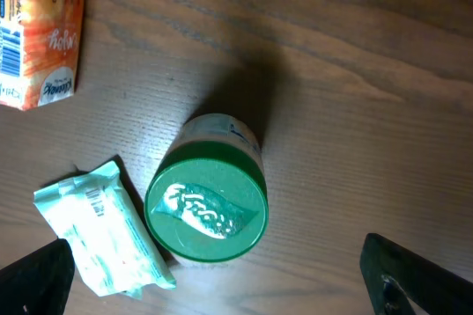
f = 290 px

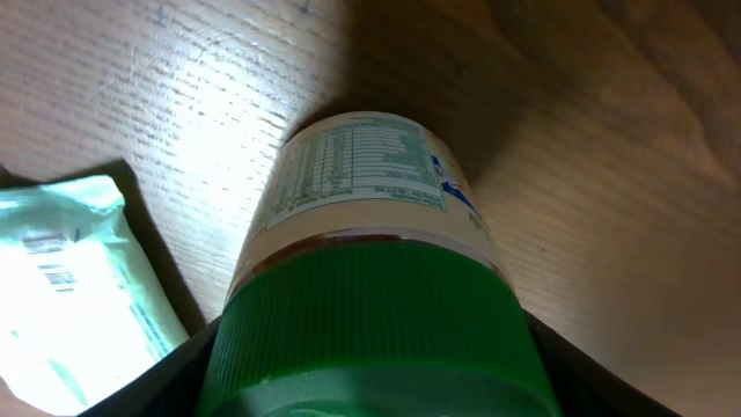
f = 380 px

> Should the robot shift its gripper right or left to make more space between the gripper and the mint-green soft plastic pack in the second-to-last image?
right
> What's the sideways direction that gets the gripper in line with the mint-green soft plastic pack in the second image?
left
